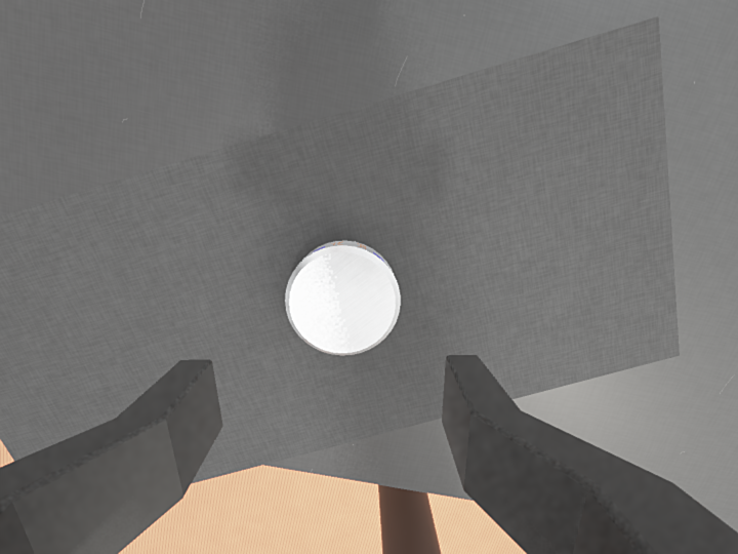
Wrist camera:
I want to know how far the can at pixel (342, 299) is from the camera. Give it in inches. The estimated depth of the can at pixel (342, 299) from the camera is 9.5 in.
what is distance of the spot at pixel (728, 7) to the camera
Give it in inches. The distance from the camera to the spot at pixel (728, 7) is 9.3 in.
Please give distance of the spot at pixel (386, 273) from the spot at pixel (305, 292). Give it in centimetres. The real-world distance between the spot at pixel (386, 273) and the spot at pixel (305, 292) is approximately 6.0 cm.
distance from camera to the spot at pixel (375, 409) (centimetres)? The camera sees the spot at pixel (375, 409) at a depth of 30.4 cm.
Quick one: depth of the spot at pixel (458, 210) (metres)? In this image, the depth of the spot at pixel (458, 210) is roughly 0.264 m.
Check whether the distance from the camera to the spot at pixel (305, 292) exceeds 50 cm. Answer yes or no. no
